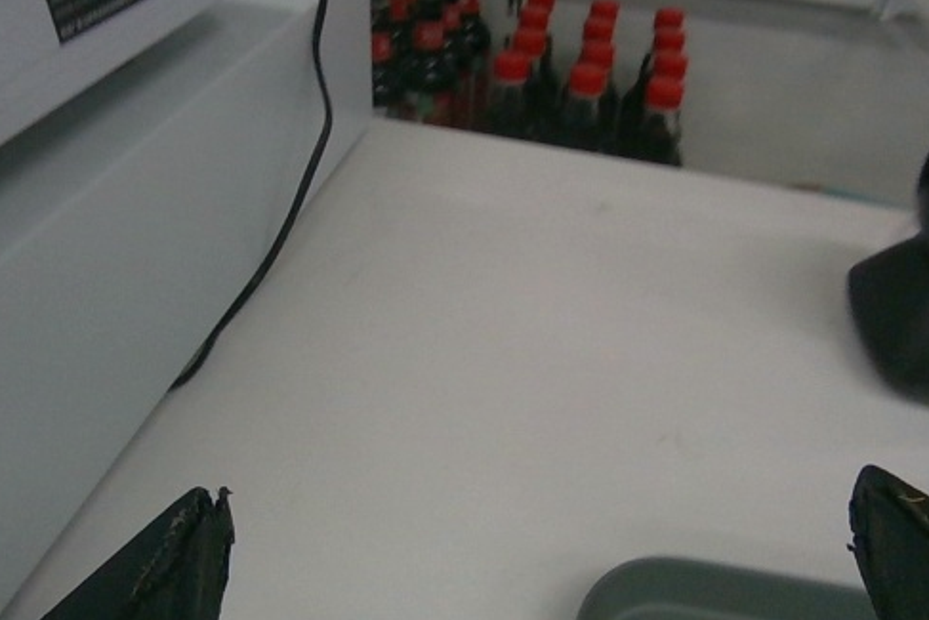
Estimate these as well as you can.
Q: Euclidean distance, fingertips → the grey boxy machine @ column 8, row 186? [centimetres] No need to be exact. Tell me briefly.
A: That's about 21cm.
